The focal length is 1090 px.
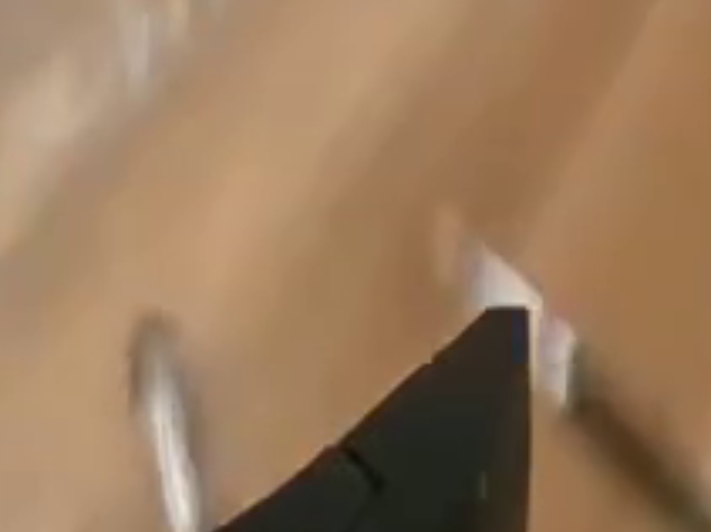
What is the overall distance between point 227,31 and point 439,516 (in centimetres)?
17.7

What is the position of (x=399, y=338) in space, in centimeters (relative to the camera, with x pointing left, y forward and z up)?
(-0.8, 19.8, -1.3)

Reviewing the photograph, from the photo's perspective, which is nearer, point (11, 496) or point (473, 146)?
point (11, 496)

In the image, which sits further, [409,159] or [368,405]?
[409,159]

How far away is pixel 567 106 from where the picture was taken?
221 mm

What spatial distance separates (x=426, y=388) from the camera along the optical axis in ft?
0.282

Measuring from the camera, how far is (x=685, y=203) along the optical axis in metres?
0.210

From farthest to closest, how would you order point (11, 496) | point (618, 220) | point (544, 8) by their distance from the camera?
point (544, 8) → point (618, 220) → point (11, 496)

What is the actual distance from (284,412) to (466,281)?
0.132ft

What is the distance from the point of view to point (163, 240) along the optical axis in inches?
8.13

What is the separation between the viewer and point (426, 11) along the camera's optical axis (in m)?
0.232

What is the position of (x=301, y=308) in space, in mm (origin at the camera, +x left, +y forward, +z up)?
(9, 200, -7)

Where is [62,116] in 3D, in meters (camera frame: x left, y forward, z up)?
(0.055, 0.219, 0.029)

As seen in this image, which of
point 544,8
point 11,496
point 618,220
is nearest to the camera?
point 11,496

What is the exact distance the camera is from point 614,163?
0.706 feet

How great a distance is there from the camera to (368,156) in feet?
0.706

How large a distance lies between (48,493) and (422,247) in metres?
0.074

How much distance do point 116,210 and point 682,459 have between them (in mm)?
111

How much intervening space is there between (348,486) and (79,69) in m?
0.171

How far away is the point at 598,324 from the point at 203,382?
7.0cm

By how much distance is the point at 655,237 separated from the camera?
0.679 ft

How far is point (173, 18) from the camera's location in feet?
0.756

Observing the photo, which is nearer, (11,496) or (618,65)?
(11,496)
